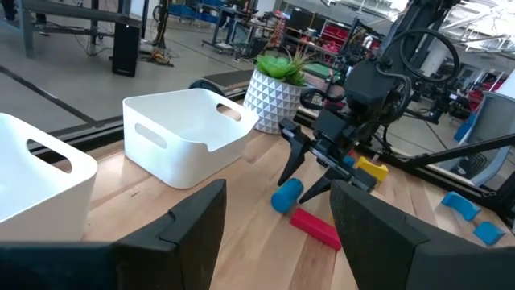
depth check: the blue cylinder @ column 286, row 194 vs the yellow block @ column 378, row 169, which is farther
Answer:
The yellow block
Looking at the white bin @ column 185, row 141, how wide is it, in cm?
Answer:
18.5 centimeters
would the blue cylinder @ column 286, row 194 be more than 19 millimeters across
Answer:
Yep
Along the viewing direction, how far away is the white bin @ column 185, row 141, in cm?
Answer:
31.5 centimeters
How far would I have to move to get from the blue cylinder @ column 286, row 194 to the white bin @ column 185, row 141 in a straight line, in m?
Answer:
0.163 meters
